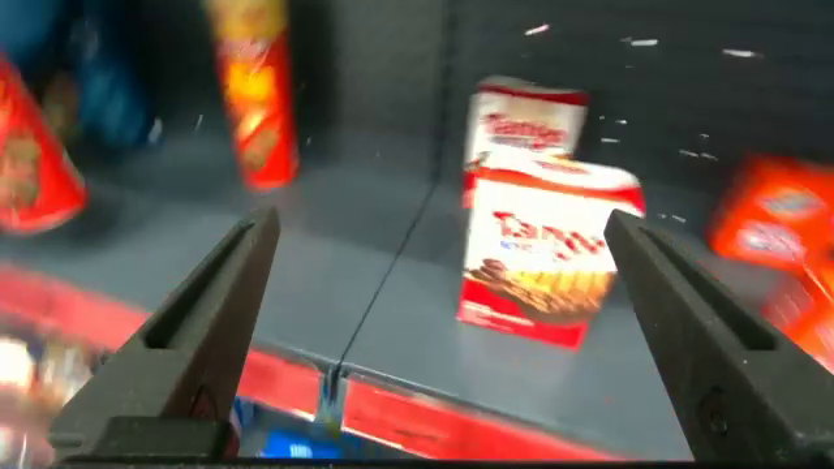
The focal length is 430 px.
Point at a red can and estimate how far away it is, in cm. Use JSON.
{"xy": [250, 20], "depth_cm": 39.1}
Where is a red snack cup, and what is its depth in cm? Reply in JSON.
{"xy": [42, 183], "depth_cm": 34.8}
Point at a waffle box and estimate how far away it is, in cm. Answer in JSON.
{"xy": [540, 269], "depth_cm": 29.3}
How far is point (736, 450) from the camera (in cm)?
7.2
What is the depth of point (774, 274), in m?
0.41
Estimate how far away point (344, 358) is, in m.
0.32
